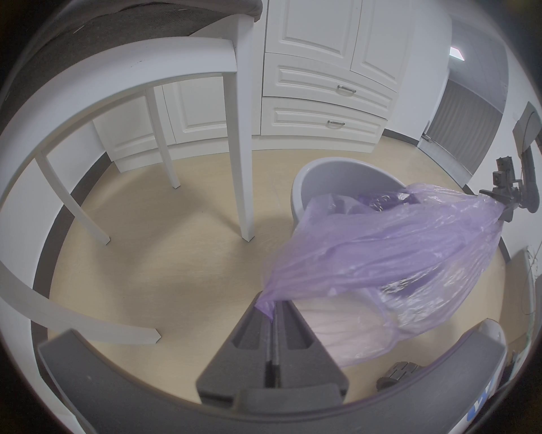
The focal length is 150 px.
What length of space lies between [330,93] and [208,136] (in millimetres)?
601

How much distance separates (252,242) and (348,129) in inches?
31.62

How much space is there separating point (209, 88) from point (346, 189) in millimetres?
615

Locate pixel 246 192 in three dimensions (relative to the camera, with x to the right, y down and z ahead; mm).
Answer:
(-44, -44, 253)

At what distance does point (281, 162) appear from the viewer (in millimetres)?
648

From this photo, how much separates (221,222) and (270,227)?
14.3cm

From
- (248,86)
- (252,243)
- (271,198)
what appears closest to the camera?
(248,86)

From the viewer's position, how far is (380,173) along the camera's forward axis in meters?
0.211

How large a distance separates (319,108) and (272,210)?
55.8 cm

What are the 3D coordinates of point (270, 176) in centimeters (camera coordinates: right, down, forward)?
(-0.4, -16.4, 57.3)

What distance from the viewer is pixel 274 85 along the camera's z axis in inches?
18.47

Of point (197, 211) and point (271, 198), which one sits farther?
point (271, 198)

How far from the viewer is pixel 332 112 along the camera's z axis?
59.7 cm

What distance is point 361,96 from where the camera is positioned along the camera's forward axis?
531mm

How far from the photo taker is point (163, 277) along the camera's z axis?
0.297 meters

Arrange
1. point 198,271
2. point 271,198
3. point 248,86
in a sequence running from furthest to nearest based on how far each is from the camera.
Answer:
point 271,198 → point 198,271 → point 248,86

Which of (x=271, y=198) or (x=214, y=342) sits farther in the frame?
(x=271, y=198)

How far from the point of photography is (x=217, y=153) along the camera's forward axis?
0.672 meters

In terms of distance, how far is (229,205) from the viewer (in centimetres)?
45.9

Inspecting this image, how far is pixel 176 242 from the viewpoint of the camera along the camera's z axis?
0.360m

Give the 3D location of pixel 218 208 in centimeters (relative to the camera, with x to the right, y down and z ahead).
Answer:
(-16.7, -2.8, 44.7)

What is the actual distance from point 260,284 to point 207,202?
31.6 centimetres

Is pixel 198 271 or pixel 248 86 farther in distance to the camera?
pixel 198 271
